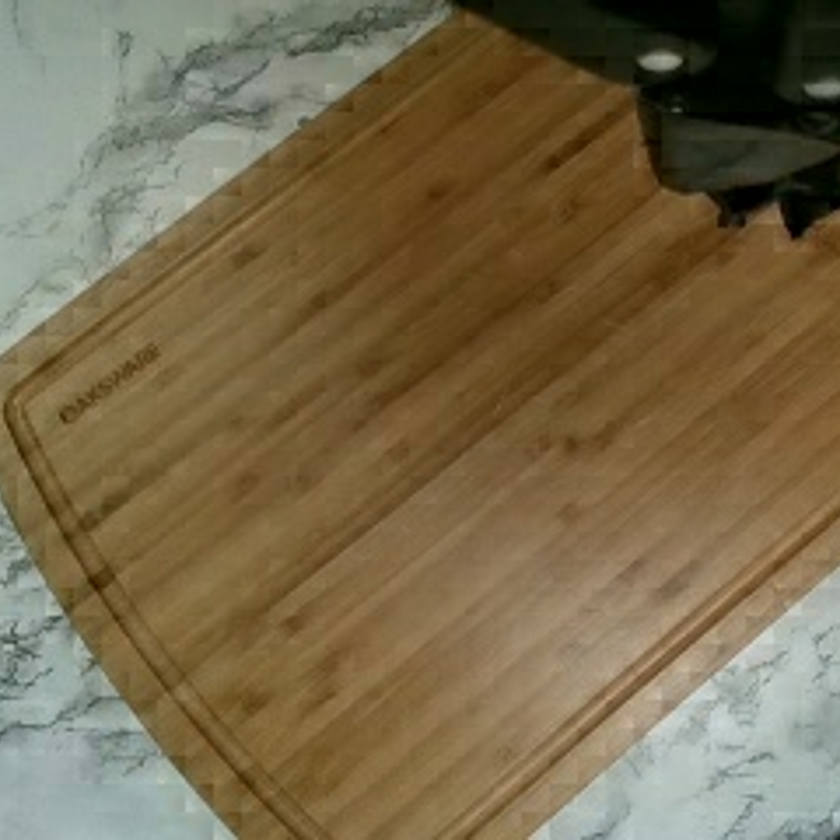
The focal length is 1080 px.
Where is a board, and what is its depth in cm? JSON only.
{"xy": [523, 474], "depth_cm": 45.3}
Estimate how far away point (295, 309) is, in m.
0.47
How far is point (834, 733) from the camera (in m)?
0.45
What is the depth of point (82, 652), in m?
0.45
